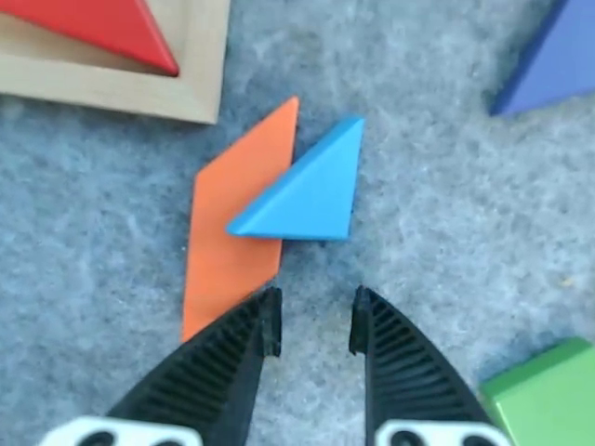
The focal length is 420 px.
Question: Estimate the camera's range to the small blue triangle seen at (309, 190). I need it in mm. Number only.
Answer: 106

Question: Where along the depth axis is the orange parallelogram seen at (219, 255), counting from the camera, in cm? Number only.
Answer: 11.5

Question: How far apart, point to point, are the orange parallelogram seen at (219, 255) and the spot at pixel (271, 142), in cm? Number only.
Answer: 3.4

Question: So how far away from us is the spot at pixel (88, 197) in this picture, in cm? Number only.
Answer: 11.8

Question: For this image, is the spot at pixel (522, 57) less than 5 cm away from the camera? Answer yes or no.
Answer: No.

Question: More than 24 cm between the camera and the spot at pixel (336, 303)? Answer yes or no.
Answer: No.

